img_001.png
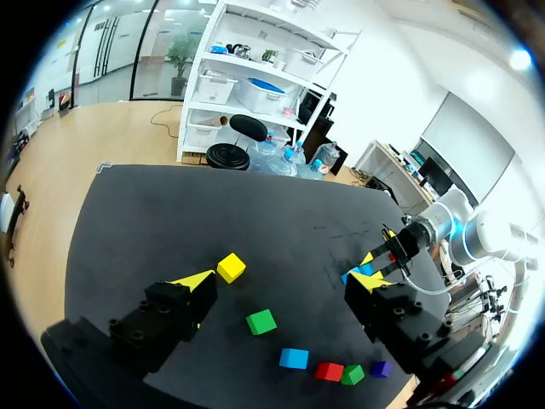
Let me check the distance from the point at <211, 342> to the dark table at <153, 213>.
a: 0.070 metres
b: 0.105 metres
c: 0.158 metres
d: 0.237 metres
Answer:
d
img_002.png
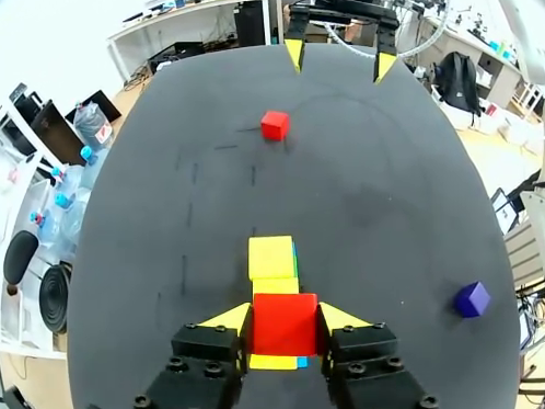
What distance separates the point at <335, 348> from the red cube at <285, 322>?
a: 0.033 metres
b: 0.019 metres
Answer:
a
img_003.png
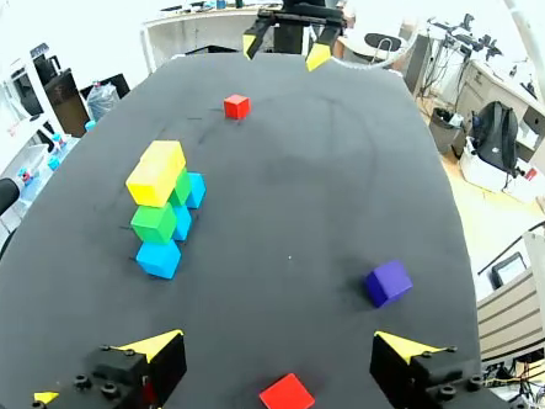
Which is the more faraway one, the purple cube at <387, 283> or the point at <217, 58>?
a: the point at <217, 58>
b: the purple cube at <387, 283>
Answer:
a
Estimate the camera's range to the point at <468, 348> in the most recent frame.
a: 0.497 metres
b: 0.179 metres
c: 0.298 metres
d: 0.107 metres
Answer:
b
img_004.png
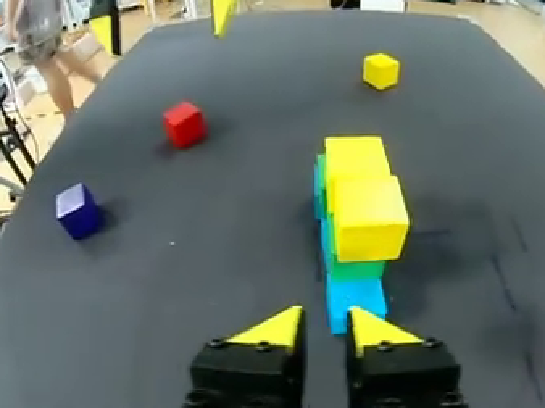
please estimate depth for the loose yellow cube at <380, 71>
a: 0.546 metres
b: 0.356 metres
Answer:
b
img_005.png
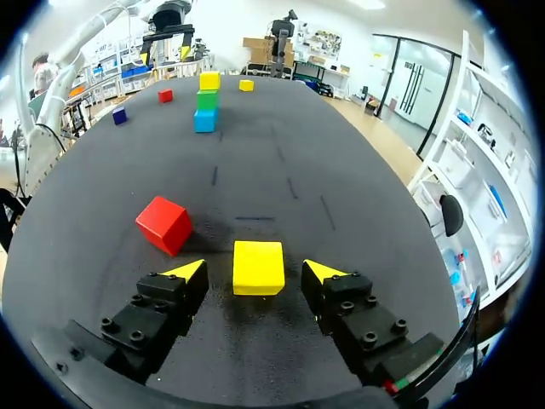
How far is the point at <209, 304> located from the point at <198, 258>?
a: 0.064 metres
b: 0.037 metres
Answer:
b
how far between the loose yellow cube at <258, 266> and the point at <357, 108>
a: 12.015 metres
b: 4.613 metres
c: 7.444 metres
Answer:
b
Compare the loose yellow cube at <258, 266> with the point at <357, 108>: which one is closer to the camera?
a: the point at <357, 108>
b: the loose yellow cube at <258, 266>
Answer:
b
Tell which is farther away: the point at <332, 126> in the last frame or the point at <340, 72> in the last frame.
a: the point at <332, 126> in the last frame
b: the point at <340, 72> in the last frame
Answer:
b
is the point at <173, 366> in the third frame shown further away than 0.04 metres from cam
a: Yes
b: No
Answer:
a
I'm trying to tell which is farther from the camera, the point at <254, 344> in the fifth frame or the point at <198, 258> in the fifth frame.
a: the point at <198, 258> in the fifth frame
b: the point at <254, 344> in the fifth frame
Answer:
a
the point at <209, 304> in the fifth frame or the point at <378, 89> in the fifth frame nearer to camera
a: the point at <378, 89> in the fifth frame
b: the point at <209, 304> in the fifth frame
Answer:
b
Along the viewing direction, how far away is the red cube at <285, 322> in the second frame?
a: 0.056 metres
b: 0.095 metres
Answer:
b
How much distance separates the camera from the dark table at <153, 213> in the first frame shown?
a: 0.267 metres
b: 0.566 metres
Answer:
a
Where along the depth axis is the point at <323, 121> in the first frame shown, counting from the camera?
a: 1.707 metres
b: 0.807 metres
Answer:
a
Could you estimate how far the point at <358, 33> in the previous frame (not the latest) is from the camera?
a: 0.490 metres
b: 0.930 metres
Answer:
a
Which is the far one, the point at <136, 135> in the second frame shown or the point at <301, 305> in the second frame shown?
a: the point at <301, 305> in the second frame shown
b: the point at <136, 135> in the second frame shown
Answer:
b
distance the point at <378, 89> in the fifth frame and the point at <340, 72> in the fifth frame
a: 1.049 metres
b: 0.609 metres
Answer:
a
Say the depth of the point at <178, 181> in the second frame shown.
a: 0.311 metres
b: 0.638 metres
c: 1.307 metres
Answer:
a
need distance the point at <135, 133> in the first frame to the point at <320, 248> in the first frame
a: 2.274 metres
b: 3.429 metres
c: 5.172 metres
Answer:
a
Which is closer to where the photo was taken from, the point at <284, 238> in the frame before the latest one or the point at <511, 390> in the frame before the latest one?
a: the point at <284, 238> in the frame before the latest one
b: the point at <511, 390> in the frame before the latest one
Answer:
b
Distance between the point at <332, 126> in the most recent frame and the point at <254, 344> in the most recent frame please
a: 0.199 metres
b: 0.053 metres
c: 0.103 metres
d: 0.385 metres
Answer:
d
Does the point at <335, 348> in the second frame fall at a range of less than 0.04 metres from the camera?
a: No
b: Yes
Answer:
a
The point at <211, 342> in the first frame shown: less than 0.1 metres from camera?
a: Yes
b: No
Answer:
b
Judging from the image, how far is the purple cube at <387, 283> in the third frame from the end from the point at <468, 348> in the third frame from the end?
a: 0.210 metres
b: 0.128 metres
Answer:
b
